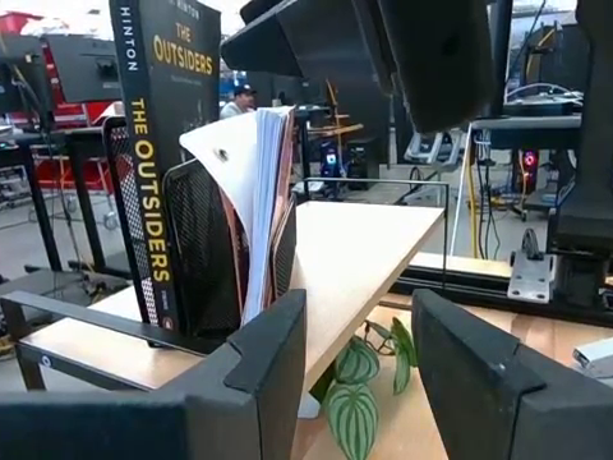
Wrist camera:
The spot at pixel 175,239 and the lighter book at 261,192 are 7 cm apart.
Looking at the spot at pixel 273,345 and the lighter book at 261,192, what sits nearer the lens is the spot at pixel 273,345.
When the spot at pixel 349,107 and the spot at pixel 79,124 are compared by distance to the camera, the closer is the spot at pixel 79,124.
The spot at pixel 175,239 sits 24 cm from the camera.
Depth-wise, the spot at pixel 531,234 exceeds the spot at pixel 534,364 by 63 cm.
